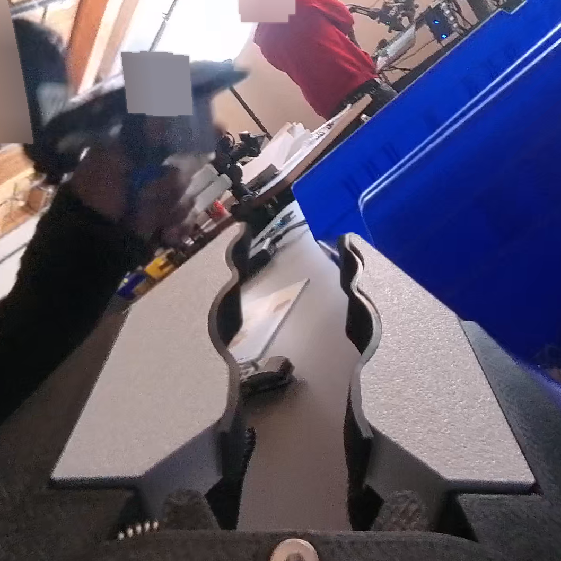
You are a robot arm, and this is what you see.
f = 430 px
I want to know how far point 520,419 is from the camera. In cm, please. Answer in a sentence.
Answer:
It's roughly 7.3 centimetres from the lens.
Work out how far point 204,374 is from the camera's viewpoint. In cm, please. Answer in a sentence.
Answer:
It's 8.2 centimetres away.
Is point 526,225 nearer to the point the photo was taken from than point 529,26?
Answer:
Yes.
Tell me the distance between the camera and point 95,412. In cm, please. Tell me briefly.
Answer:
7.5 centimetres, roughly.
